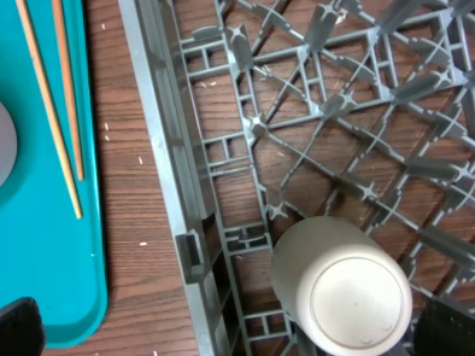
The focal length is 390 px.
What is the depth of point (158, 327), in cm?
33.6
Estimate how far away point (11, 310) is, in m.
0.084
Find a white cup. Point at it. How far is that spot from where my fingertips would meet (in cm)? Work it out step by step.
Where the fingertips would meet: at (226, 320), depth ~ 9.5 cm
White cup: at (341, 286), depth ~ 18.2 cm
Ahead = object depth - fingertip depth = 18.2 - 9.5 = 8.7 cm
Right of the fingertips ~ 5.4 cm
Down from the fingertips ~ 1.6 cm
Distance = sqrt(ahead**2 + right**2 + down**2) = sqrt(8.7**2 + 5.4**2 + 1.6**2) = 10.4 cm
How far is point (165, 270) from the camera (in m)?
0.332
